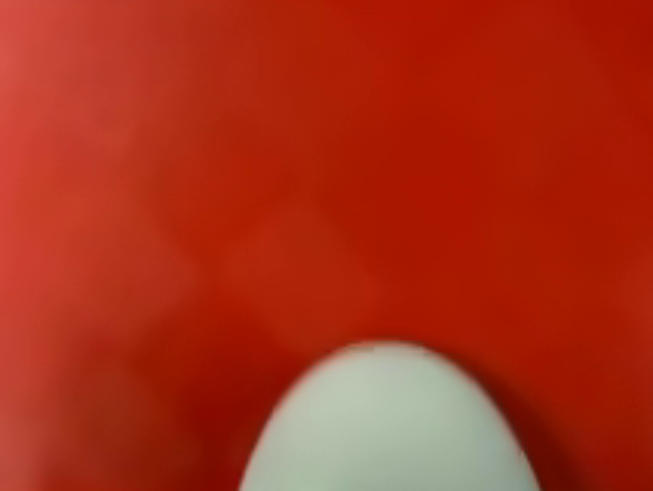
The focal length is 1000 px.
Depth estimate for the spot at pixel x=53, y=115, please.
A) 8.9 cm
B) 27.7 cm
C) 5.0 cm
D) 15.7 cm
A)
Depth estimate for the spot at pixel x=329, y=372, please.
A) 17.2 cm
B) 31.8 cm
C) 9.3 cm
C)
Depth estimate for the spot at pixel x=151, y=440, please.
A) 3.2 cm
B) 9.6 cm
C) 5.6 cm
B)
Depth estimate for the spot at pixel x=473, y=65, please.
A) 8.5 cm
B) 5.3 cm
A)
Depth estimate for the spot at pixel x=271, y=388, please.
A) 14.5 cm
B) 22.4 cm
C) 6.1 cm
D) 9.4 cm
D)
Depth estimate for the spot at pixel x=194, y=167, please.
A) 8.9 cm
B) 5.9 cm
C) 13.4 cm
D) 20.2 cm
A)
